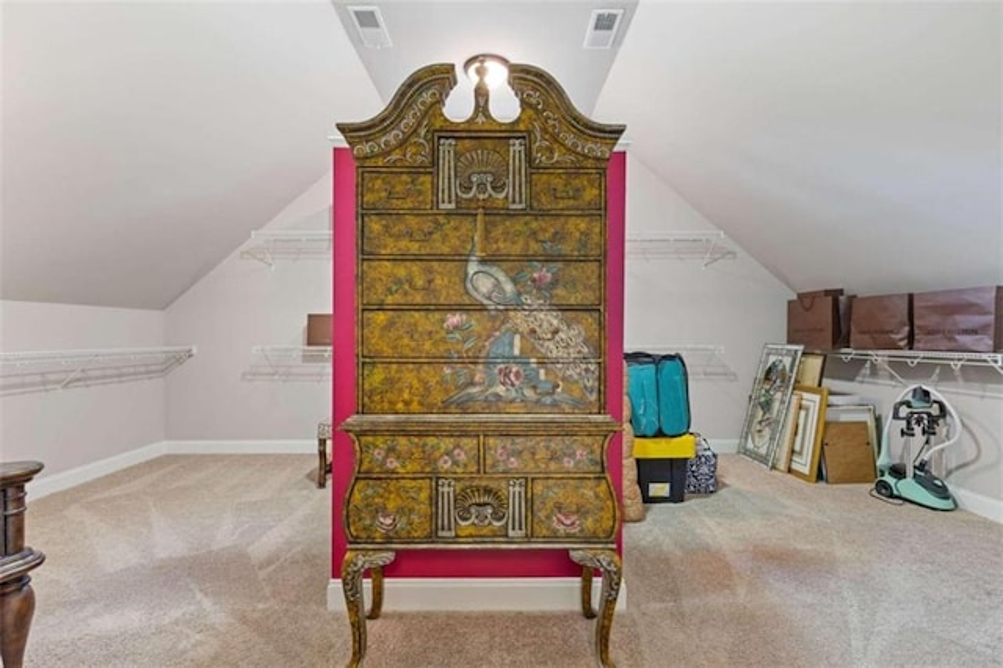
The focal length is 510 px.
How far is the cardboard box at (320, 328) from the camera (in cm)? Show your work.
Endpoints: (319, 313), (319, 346)
Real span ≈ 28.8 cm
Apparent span = 346 − 313 = 33 px
Depth = focal length × real span / apparent span = 510 × 28.8 / 33 = 445.1 cm
